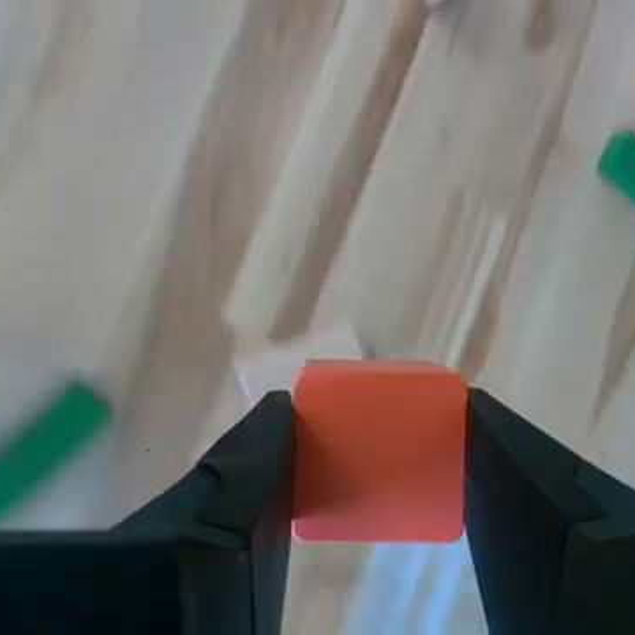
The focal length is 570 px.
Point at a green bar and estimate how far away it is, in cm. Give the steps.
Pixel: (74, 415)
Opposite edges: (9, 439), (44, 478)
Span in the image = √((44 − 9)² + (478 − 439)²) = 52 px
True span ≈ 2.3 cm
Depth = focal length × true span ÷ span in the image = 570 × 2.3 ÷ 52 = 25.2 cm
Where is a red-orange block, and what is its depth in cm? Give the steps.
Pixel: (380, 408)
Opposite edges: (379, 541), (381, 363)
Span in the image = √((381 − 379)² + (541 − 363)²) = 178 px
True span ≈ 3.2 cm
Depth = focal length × true span ÷ span in the image = 570 × 3.2 ÷ 178 = 10.2 cm
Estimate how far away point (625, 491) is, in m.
0.069
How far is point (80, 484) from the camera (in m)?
0.264
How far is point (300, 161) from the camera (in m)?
0.287
